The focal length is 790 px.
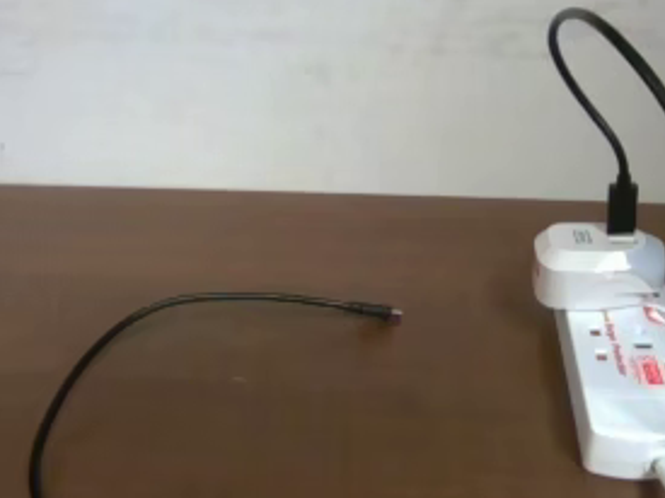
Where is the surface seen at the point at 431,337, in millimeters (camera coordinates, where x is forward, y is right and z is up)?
(443, 57, -50)

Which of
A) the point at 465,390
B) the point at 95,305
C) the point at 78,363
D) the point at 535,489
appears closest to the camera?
the point at 535,489

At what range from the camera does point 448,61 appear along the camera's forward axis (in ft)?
1.887

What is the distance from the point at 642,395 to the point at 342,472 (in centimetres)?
14.1

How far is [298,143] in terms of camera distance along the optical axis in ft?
2.035

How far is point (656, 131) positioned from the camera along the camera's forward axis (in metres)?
0.575

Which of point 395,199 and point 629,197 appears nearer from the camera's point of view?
point 629,197

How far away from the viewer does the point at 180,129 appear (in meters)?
0.627

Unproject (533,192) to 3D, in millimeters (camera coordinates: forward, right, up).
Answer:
(610, 158, 44)

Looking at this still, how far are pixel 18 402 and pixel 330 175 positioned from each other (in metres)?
0.307

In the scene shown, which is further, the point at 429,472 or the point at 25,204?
the point at 25,204

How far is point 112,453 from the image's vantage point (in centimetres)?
36.5

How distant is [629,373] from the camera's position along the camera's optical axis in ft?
1.196

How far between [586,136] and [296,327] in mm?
280

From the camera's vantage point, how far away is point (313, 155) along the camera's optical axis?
0.623 m

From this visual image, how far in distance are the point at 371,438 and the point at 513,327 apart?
0.126 m

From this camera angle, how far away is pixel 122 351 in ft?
1.442

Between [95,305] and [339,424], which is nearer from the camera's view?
[339,424]

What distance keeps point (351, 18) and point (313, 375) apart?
11.14 inches

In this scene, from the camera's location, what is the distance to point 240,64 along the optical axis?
23.53 inches

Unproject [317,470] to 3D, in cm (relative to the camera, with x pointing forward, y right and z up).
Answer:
(35.0, -0.6, -9.9)

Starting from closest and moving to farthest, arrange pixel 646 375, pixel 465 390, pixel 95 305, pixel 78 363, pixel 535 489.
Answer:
pixel 535 489
pixel 646 375
pixel 465 390
pixel 78 363
pixel 95 305

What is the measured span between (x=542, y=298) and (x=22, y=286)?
1.066ft
